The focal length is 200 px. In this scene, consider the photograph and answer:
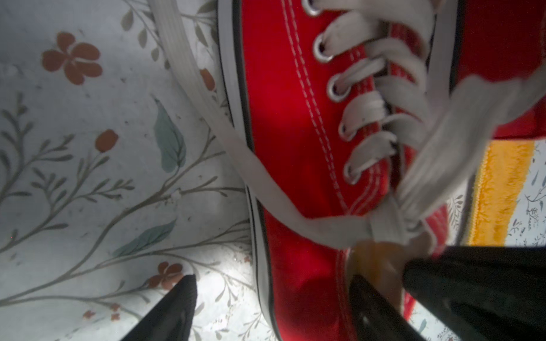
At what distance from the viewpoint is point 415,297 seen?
0.271 feet

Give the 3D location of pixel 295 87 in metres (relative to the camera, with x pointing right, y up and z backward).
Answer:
(0.009, 0.030, -0.077)

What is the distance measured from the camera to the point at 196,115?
0.310 ft

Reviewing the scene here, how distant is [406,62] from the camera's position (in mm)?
72

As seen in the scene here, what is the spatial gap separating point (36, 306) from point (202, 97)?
108 millimetres

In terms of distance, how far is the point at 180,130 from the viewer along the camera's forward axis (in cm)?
9.3

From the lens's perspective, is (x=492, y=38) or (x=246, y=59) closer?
(x=246, y=59)

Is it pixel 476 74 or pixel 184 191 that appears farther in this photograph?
pixel 476 74

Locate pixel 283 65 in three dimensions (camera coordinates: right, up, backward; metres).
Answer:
(0.004, 0.037, -0.076)

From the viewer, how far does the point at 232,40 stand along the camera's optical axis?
7.9 centimetres

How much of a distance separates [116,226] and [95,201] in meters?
0.013

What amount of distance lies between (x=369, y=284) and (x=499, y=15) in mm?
150

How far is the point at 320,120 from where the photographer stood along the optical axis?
7.9 centimetres

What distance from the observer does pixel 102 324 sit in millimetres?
92

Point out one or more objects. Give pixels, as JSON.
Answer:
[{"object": "insole", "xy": [377, 258]}]

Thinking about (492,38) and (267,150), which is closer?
(267,150)

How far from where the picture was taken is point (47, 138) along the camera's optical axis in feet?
0.244
